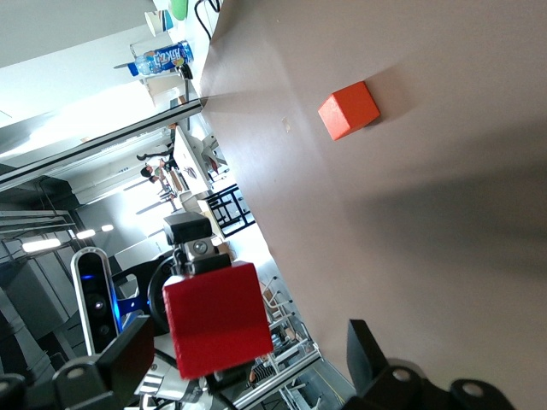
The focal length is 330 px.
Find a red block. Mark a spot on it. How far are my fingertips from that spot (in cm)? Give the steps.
Where the fingertips would meet: pixel (253, 326), depth ≈ 16.4 cm
Red block: pixel (217, 319), depth ≈ 19.6 cm
Ahead = object depth - fingertip depth = 19.6 - 16.4 = 3.2 cm
Right of the fingertips ≈ -2.4 cm
Down from the fingertips ≈ 0.8 cm
Straight-line distance = √(ahead² + right² + down²) = √(3.2² + (-2.4)² + 0.8²) = 4.1 cm
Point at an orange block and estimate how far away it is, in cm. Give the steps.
Position in the image: (350, 108)
Opposite edges: (324, 122), (372, 97)
Apparent size = √((372 - 324)² + (122 - 97)²) = 54 px
Physical size ≈ 6.6 cm
Depth = focal length · physical size / apparent size = 330 · 6.6 / 54 = 40.3 cm
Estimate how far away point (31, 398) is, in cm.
10.1
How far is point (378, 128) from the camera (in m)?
0.423
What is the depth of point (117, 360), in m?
0.116
